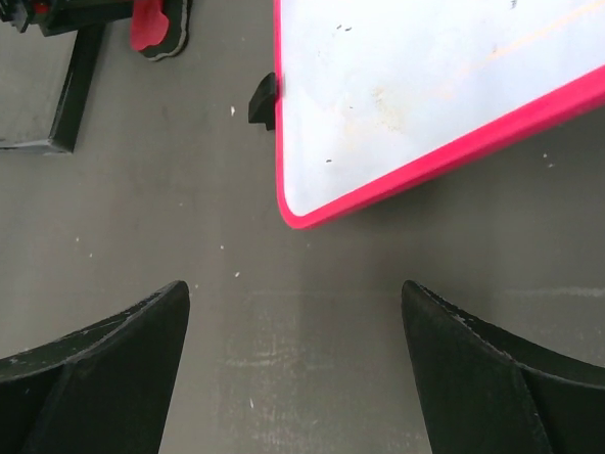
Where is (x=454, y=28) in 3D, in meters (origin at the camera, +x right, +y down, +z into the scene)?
(0.042, -0.055, 0.112)

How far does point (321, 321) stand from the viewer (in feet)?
0.675

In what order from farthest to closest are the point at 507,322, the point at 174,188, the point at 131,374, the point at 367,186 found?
the point at 174,188, the point at 507,322, the point at 367,186, the point at 131,374

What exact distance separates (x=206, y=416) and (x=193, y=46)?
0.247 metres

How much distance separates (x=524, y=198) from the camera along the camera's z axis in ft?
0.580

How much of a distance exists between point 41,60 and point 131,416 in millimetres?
360

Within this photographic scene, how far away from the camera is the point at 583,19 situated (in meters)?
0.081

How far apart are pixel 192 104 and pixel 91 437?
0.238 m

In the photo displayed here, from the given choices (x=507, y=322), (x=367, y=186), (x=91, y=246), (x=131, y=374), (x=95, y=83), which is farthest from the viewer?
(x=95, y=83)

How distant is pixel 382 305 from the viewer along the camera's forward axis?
0.637 feet

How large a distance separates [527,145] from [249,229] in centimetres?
15.0

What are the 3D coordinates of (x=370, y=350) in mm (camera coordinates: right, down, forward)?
(33, 60, 192)

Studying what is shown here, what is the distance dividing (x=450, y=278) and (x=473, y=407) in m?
0.102

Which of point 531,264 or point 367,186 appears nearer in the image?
point 367,186

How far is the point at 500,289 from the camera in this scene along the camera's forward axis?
174 millimetres

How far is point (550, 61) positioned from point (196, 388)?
22.5cm

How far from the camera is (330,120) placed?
0.164 m

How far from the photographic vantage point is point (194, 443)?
223 millimetres

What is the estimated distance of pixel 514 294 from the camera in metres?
0.171

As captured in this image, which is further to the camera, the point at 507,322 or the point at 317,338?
the point at 317,338

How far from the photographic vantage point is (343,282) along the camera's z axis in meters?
0.205

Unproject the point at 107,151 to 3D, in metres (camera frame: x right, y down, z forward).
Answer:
(-0.148, -0.057, 0.306)

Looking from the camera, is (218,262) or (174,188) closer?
(218,262)
